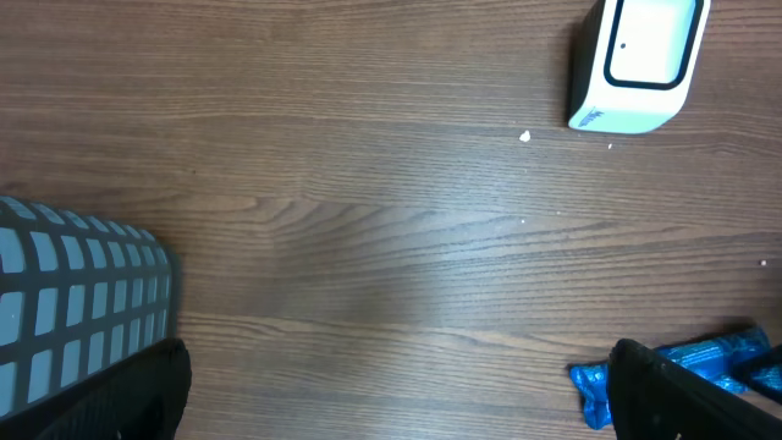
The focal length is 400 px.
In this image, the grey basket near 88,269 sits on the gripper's left.
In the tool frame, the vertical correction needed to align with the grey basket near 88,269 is 3 inches down.
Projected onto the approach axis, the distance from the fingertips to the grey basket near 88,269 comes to 6 inches.
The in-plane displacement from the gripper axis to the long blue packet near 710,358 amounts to 12 inches right and 8 inches down.
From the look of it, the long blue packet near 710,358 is 15 inches from the camera.
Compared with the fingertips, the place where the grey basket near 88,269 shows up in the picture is higher.
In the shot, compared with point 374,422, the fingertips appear higher.
